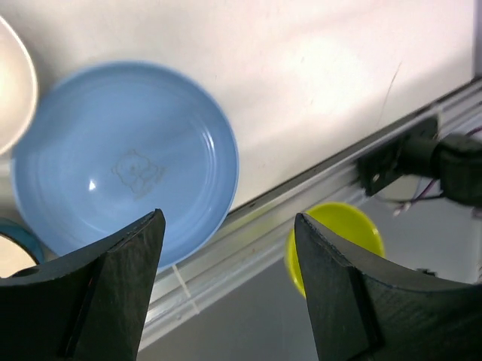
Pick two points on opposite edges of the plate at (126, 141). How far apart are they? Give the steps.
Real size ≈ 19.7 cm
Edge pixels: (15, 148), (237, 176)
Size in pixels = √((237 - 15)² + (176 - 148)²) = 224 px
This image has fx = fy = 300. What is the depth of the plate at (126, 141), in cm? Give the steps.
Depth = focal length × real size / size in pixels = 300 × 19.7 / 224 = 26.4 cm
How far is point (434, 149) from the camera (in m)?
0.418
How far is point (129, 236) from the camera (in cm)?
10.7
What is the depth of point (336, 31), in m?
0.376
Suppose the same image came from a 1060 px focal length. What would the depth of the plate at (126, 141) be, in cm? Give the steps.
Depth = focal length × real size / size in pixels = 1060 × 19.7 / 224 = 93.2 cm
